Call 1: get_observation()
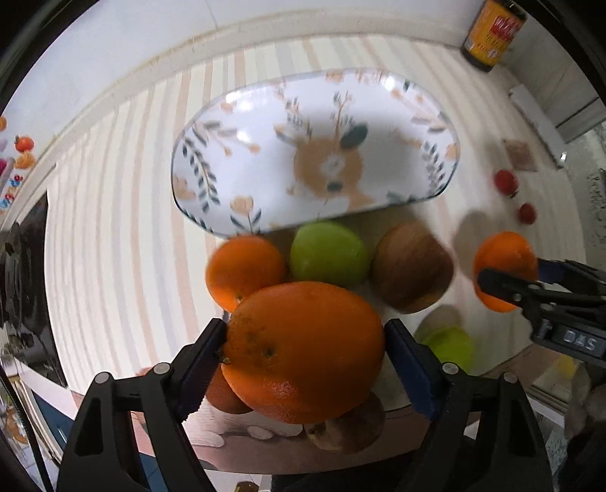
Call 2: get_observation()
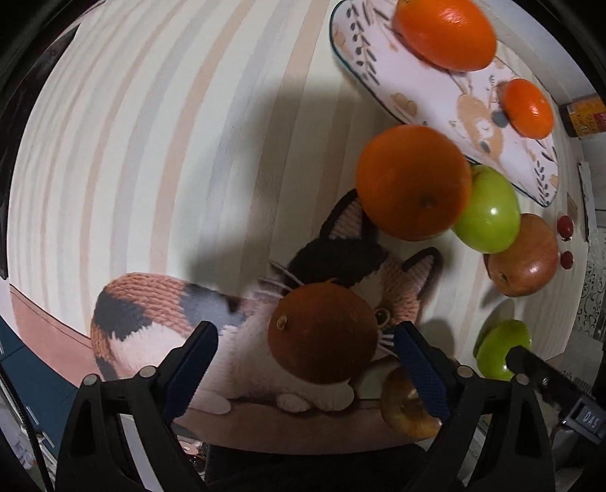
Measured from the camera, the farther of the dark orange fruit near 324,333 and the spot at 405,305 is the spot at 405,305.
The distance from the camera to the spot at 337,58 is 11.9 centimeters.
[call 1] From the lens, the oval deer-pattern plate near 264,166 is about 20.6 centimeters away.
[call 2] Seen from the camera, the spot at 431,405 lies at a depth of 6.4 centimeters.
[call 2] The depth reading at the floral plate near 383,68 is 11.5 centimeters.
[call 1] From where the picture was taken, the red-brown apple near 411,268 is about 15.1 centimeters away.
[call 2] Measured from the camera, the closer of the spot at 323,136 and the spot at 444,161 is the spot at 444,161.
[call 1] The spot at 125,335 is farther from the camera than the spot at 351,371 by 12.4 centimeters.
